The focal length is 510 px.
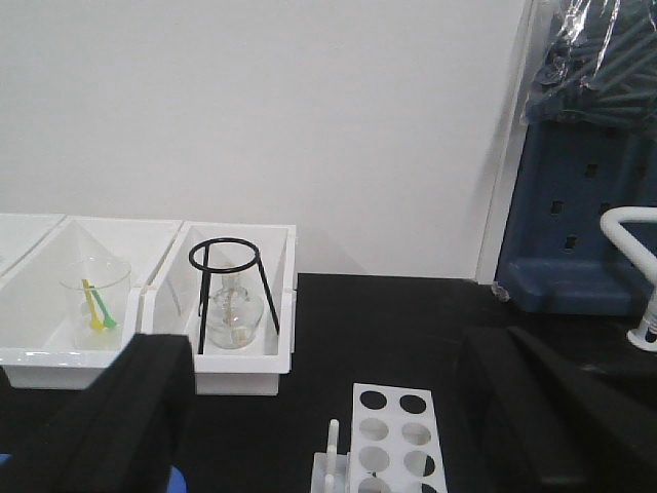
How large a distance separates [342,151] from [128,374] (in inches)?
25.64

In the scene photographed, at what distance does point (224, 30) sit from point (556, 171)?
19.19 inches

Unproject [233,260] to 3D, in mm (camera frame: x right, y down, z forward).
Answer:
(-117, 36, 637)

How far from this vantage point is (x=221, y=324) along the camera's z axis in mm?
602

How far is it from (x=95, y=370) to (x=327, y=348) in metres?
0.267

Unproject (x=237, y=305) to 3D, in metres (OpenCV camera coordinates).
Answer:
(-0.110, 0.091, 0.623)

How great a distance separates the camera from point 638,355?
0.657 meters

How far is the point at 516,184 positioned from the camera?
73.2 centimetres

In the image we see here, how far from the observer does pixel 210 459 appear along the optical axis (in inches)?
19.25

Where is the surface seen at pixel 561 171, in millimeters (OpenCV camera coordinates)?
(326, -84, 711)

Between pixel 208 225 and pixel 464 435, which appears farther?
pixel 208 225

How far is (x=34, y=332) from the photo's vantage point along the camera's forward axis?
0.597m

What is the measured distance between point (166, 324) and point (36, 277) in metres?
0.168

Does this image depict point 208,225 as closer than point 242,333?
No

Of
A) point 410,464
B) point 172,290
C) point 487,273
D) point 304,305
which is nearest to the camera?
point 410,464

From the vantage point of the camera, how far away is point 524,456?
0.078m

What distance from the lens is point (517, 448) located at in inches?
3.18

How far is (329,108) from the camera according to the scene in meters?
0.699

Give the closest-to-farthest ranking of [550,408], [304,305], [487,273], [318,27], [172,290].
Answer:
[550,408] < [172,290] < [318,27] < [304,305] < [487,273]

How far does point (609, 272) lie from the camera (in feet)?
2.476

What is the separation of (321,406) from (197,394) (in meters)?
0.137

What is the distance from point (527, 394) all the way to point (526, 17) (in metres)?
0.674

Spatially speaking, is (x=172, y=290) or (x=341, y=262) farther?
(x=341, y=262)
